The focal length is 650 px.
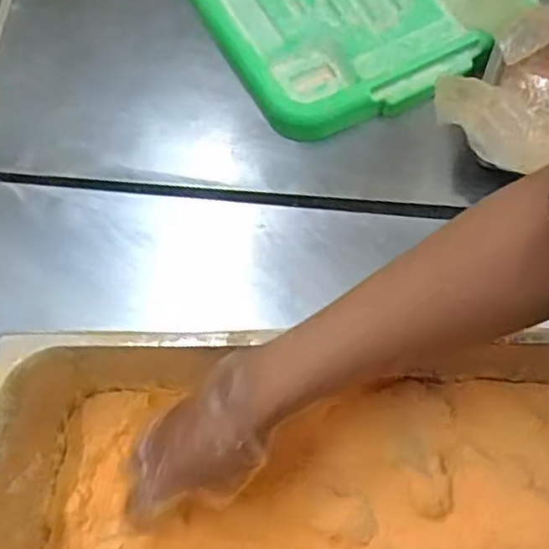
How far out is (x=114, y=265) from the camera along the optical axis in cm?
70.6

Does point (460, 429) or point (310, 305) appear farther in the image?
point (310, 305)

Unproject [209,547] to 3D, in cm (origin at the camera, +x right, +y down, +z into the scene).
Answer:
(-5.4, 22.9, 54.1)

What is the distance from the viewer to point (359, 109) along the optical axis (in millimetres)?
728

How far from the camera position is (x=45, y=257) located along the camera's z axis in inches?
27.99

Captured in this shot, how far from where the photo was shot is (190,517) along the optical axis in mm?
553

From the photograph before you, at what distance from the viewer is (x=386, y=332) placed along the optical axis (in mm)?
415

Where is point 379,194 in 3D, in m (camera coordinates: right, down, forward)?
(0.114, -0.084, 0.703)

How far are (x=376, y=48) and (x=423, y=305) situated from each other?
43.6 cm

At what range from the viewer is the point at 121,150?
0.756m

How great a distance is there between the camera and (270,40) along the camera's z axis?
0.771 m

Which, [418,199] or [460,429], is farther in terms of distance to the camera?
[418,199]

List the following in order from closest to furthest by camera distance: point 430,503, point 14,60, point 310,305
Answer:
point 430,503, point 310,305, point 14,60

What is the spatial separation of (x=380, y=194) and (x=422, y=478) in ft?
1.048

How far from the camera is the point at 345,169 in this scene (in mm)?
702

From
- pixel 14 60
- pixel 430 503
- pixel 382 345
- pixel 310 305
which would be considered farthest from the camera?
pixel 14 60

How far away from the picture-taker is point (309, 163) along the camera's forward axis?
0.718 m

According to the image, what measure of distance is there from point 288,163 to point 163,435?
0.360 m

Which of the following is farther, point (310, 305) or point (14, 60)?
point (14, 60)

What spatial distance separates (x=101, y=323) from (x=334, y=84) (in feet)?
1.185

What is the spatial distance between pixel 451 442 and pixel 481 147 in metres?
0.304

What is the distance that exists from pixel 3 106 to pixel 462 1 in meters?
0.529

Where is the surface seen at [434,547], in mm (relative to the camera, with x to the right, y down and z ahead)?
(122, 209, 472)
